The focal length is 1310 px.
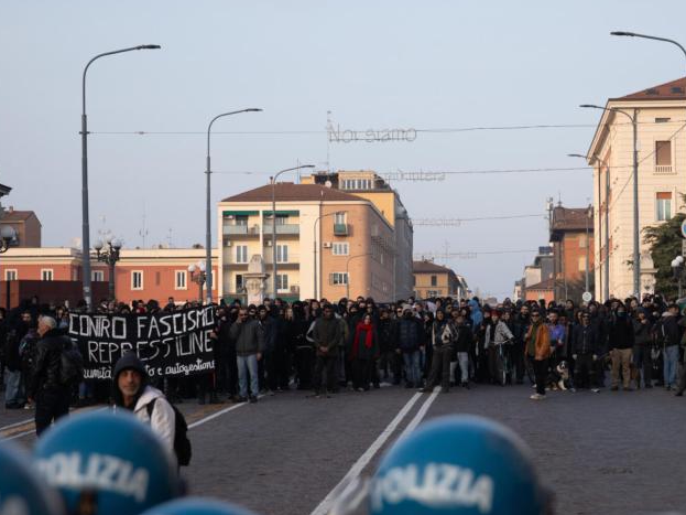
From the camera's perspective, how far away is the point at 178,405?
2397 centimetres

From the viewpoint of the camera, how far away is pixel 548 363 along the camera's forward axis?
2633 centimetres

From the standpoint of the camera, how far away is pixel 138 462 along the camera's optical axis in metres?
3.65

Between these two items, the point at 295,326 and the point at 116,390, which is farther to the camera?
the point at 295,326

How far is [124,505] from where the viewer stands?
359 cm

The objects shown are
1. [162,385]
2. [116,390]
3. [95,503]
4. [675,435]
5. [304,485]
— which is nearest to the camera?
[95,503]

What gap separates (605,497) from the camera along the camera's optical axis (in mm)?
10914

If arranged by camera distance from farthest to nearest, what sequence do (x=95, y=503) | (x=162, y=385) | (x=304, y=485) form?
1. (x=162, y=385)
2. (x=304, y=485)
3. (x=95, y=503)

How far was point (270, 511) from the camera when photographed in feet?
34.5

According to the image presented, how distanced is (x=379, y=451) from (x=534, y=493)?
11.7 metres

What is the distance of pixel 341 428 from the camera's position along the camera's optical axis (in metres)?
18.2

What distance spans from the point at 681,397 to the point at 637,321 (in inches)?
117

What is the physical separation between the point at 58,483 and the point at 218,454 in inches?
456

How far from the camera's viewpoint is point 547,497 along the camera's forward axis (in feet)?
11.0

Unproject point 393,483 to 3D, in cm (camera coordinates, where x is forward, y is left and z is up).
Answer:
(326, -13, -56)

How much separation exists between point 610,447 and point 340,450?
3.15 meters

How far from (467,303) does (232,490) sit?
16479mm

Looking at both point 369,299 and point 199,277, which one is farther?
point 199,277

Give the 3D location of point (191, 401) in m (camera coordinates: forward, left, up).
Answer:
(24.74, 2.81, -2.68)

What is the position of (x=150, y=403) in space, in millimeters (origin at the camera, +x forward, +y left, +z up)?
(8328, 1196, -908)

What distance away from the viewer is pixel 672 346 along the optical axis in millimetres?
26080

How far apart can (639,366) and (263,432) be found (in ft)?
38.6

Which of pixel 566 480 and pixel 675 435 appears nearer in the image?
pixel 566 480
